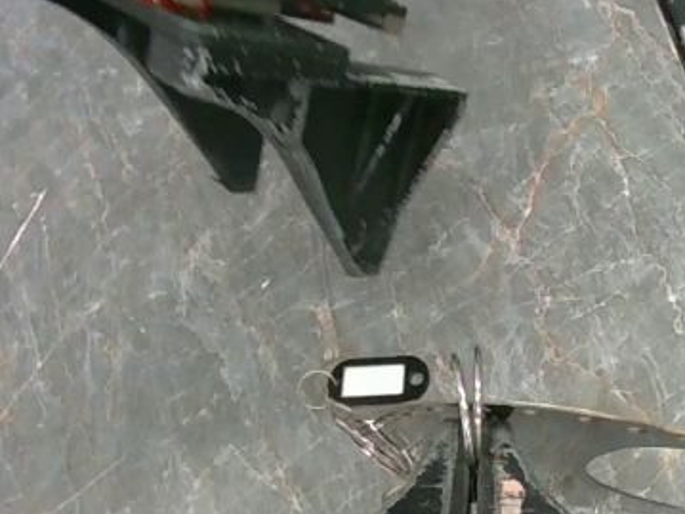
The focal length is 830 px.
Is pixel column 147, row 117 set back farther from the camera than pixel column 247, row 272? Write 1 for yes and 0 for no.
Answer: 1
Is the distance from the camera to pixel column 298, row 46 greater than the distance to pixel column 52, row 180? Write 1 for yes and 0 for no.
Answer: 0
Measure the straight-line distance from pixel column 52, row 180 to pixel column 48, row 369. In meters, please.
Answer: 0.127m
